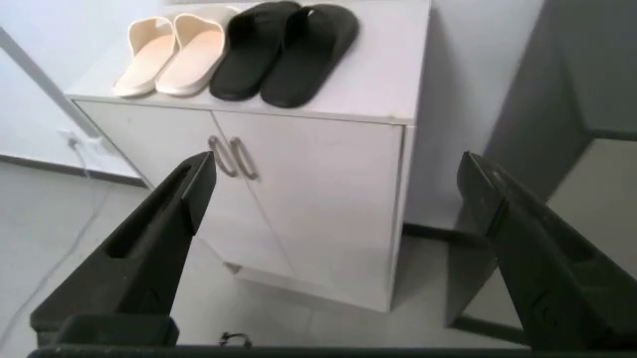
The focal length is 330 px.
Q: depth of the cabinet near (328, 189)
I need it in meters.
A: 0.554 meters
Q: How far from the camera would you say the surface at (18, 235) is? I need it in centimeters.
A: 143.7 centimeters
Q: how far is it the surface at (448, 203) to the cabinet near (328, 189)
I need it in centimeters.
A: 60.0 centimeters
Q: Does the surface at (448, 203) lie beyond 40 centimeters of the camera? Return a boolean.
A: true
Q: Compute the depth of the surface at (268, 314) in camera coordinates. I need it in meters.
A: 1.078 meters
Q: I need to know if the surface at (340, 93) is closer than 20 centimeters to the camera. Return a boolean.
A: false
